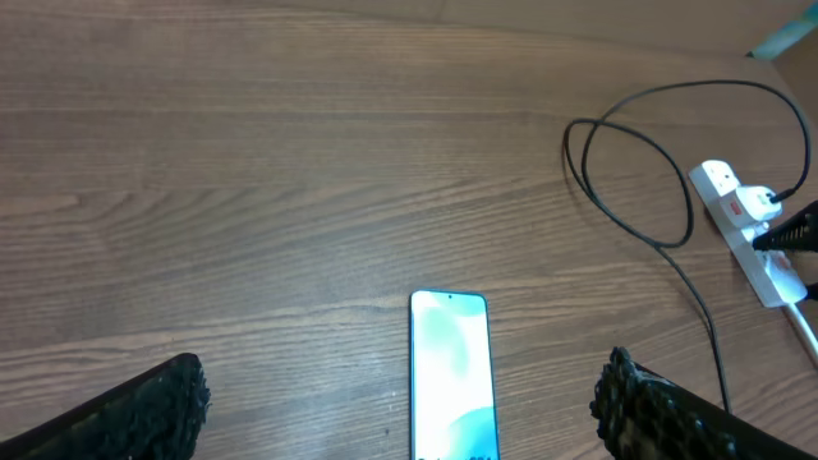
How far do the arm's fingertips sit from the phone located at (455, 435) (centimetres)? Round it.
From the fingertips, the distance to the phone comes to 28 centimetres.

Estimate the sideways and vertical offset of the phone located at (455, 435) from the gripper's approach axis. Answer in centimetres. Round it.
To line the gripper up with the phone located at (455, 435) in its own frame, it should move 4 centimetres to the right and 23 centimetres down.

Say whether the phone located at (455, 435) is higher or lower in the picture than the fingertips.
The phone located at (455, 435) is lower in the picture.

